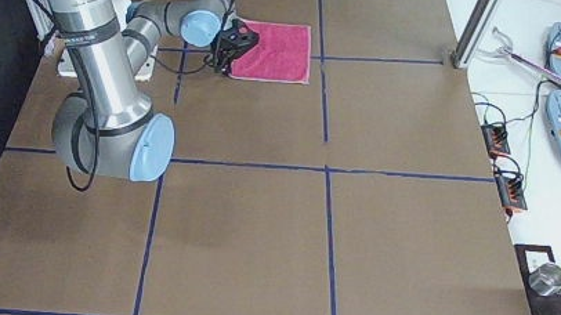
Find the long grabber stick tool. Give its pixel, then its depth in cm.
(509, 49), 161.7 cm
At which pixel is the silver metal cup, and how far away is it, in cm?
(549, 278), 108.7 cm
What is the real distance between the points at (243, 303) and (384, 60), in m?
0.832
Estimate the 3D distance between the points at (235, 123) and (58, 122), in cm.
52.0
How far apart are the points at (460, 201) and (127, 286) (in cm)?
77.7
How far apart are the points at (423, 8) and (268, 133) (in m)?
0.707
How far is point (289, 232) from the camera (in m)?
1.134
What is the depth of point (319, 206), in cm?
117.9
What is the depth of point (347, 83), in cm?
140.4
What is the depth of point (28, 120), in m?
1.316
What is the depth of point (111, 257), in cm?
110.0
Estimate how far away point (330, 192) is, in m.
1.194
